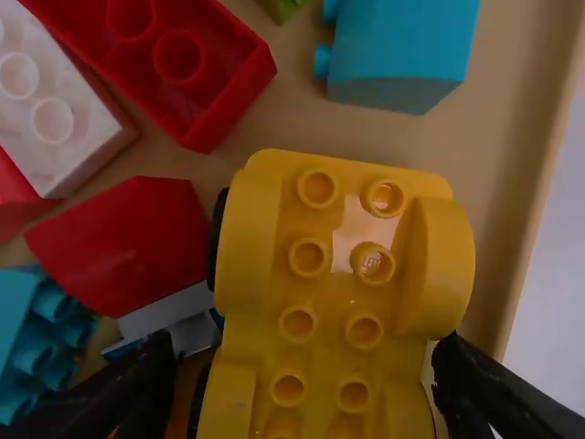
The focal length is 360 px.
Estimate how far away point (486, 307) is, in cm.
10.5
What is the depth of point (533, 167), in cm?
10.0
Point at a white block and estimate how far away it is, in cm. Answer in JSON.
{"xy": [68, 118], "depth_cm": 9.6}
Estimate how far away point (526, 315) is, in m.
0.11
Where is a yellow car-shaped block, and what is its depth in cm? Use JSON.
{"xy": [337, 283], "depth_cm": 7.5}
